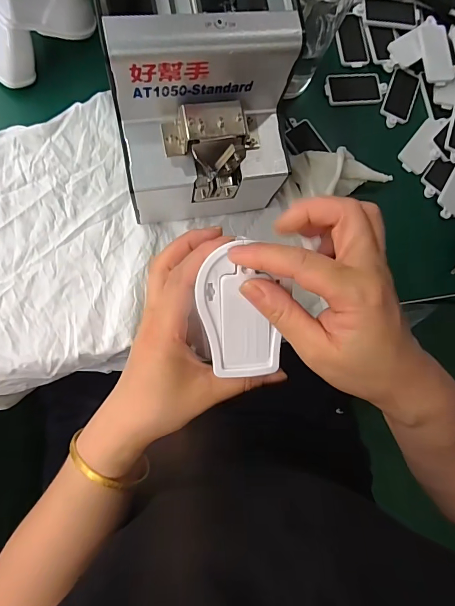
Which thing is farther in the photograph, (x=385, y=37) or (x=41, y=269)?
(x=385, y=37)

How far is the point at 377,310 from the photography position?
0.205 meters

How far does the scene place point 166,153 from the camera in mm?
281

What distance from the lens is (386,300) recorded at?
0.692ft

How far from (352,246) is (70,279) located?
0.804 feet

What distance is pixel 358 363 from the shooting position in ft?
0.704

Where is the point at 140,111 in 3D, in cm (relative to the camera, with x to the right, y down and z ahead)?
(-6.4, -14.0, 27.3)

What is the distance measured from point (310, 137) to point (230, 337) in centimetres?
25.7

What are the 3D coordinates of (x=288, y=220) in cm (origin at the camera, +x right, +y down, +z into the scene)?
(3.7, -5.0, 22.8)

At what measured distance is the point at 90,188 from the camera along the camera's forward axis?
346 mm

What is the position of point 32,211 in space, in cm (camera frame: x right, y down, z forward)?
(-17.6, -8.3, 33.7)

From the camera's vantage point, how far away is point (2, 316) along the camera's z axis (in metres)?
0.323

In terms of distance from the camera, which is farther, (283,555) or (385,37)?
(385,37)

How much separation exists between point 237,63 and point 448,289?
30.9 centimetres

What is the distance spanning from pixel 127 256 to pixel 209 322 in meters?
0.144

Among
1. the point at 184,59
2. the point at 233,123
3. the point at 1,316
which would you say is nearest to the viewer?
the point at 184,59

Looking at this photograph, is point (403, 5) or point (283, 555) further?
point (403, 5)

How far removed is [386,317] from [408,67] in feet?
1.139

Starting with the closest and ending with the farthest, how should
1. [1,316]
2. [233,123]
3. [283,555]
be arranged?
[283,555] < [233,123] < [1,316]

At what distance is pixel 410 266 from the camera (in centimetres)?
40.1

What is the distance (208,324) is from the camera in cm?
24.2

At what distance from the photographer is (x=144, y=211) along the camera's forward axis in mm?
344

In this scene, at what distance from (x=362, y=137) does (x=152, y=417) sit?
354 millimetres
